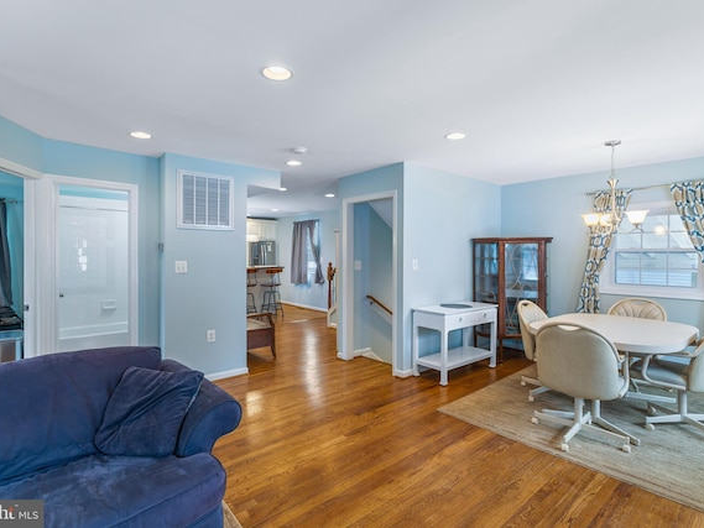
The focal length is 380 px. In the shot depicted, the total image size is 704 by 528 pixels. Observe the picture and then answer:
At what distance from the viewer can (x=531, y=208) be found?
5.16 m

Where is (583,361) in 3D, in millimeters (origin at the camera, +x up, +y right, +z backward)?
(-661, 1562, -2539)

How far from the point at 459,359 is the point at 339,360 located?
150 cm

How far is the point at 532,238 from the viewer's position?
474 cm

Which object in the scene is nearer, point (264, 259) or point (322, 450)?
point (322, 450)

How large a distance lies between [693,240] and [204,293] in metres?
5.10

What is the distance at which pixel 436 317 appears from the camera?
3.99 m

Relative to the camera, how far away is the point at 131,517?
4.50 ft

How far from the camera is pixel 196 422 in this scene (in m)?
1.72

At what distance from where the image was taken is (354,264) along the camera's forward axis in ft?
16.1

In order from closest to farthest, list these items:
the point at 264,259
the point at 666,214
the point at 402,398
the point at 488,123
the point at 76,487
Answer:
1. the point at 76,487
2. the point at 488,123
3. the point at 402,398
4. the point at 666,214
5. the point at 264,259

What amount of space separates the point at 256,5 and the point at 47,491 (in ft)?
6.84

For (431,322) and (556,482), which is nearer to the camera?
(556,482)

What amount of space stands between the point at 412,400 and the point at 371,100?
102 inches

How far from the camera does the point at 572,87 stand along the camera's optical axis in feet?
7.37

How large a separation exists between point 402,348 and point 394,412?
1.03 meters

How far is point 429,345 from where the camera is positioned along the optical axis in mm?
4491

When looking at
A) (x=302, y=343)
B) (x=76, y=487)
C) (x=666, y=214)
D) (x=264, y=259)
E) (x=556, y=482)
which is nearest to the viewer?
(x=76, y=487)

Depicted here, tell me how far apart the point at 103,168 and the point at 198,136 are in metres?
1.17

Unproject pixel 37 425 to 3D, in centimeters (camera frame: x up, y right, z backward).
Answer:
(-72, -139, -168)

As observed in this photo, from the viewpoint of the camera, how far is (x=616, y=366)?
2.45 m

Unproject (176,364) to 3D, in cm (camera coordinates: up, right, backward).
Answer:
(-59, -103, -221)

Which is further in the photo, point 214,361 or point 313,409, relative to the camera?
point 214,361
